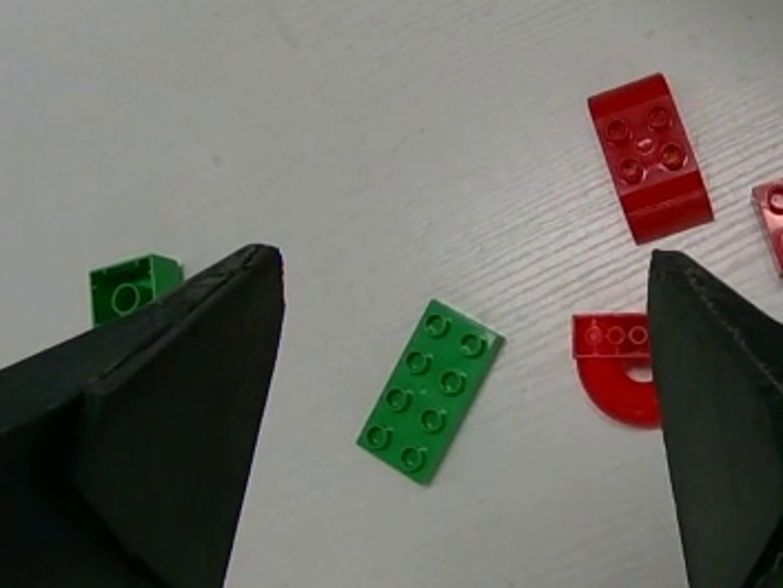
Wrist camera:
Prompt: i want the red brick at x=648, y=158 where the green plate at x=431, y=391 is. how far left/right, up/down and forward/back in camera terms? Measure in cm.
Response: 8.2 centimeters left, then 9.0 centimeters down, then 0.7 centimeters forward

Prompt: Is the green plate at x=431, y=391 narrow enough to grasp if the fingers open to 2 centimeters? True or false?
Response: false

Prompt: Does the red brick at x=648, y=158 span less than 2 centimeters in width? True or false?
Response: false

